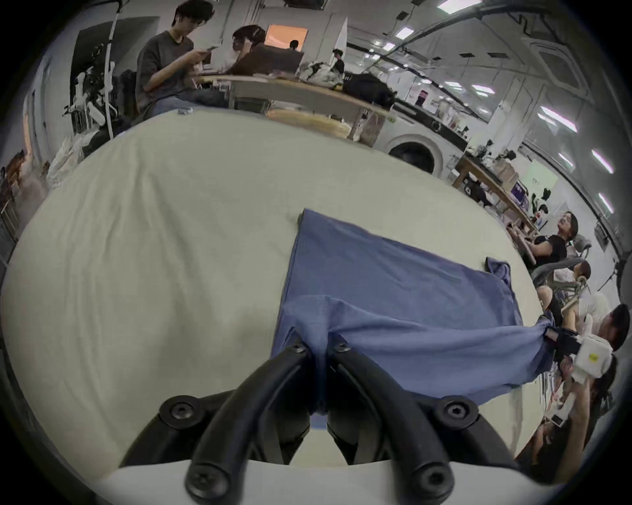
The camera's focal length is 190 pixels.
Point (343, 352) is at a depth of 8.3 cm.
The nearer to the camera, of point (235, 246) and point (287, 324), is point (287, 324).
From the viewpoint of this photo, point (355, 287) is 22.9 cm away.
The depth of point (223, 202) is 25.3 cm.
